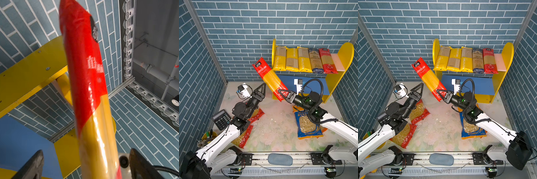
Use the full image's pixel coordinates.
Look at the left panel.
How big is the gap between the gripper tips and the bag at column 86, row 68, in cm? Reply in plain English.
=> The gap from the gripper tips to the bag at column 86, row 68 is around 7.7 cm.
